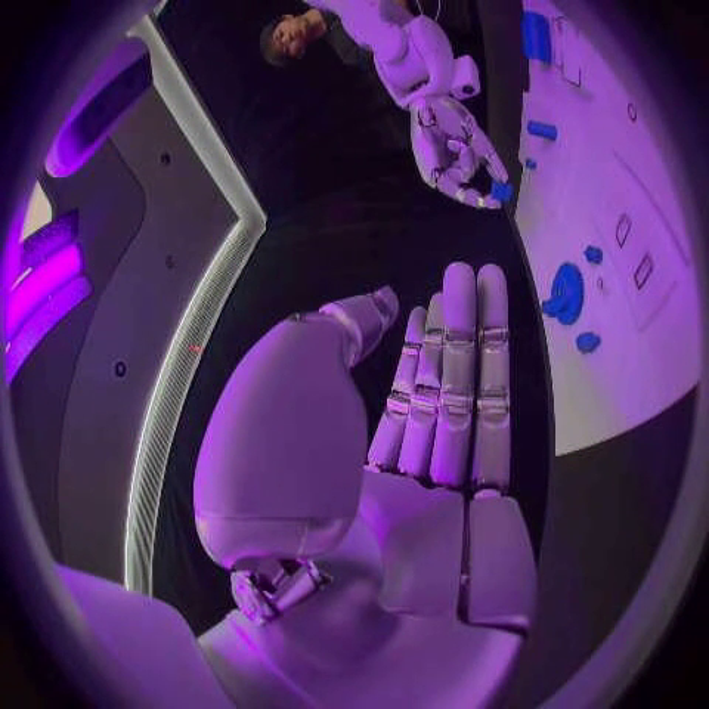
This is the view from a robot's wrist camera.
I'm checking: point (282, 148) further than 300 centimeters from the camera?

no

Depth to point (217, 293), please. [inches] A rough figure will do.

Its depth is about 51 inches.

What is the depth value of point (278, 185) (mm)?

Close to 1574 millimeters.

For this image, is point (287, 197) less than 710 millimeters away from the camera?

no

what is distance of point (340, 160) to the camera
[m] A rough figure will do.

About 1.22 meters.

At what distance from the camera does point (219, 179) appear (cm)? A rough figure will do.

About 140 centimeters from the camera.

